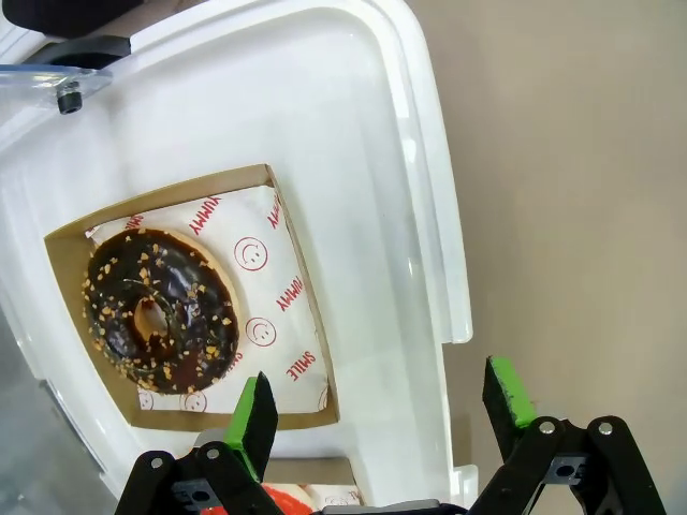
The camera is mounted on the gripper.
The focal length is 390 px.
Need depth of pixel <619, 233> from the camera. (Unit: mm)

181

What depth would a depth sensor at the camera report for the nut-sprinkled chocolate donut at pixel <158, 314>, in mm?

188

what depth is the cardboard boat at pixel <160, 195> at
(Unit: mm)

169

Is pixel <411, 393> less than 400 mm away from where the picture was taken? (Y/N)

Y

